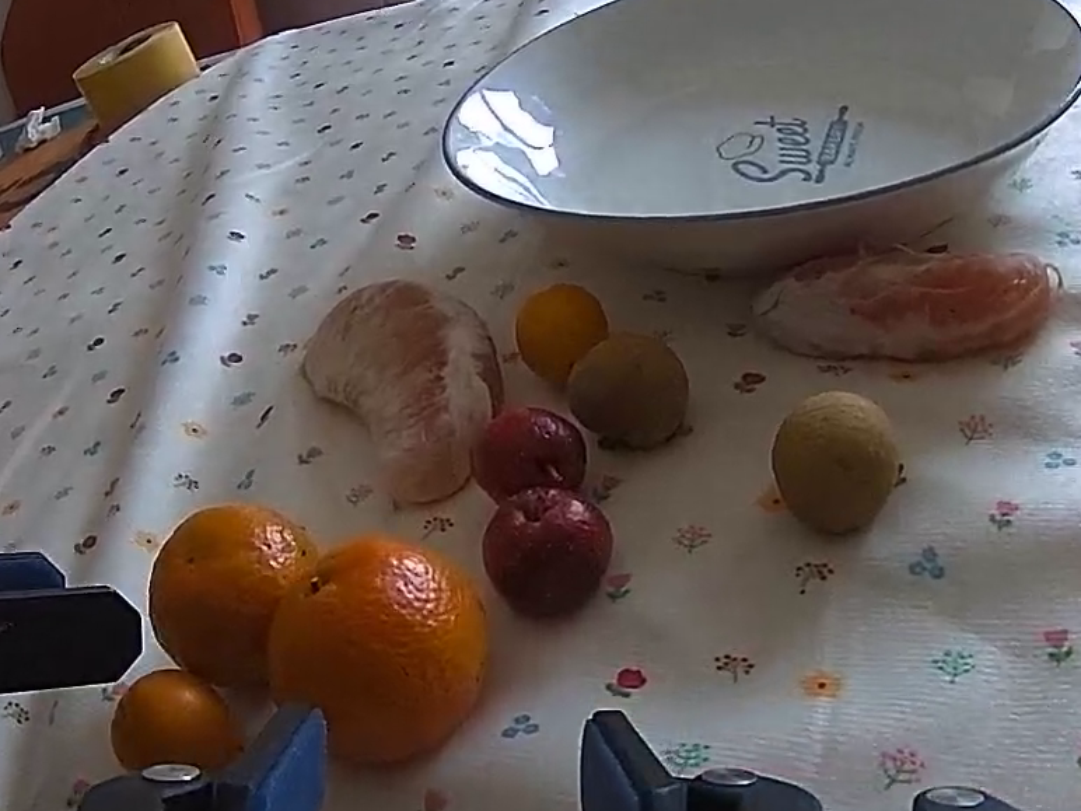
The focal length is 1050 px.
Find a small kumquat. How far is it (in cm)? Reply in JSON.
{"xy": [562, 332], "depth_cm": 25.7}
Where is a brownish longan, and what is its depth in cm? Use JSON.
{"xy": [628, 391], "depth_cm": 23.1}
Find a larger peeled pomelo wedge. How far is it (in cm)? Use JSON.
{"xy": [415, 381], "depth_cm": 26.3}
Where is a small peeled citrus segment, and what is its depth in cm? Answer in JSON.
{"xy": [912, 304], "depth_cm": 21.7}
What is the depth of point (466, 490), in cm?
24.9
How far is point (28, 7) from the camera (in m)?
1.270
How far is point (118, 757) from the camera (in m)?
0.204
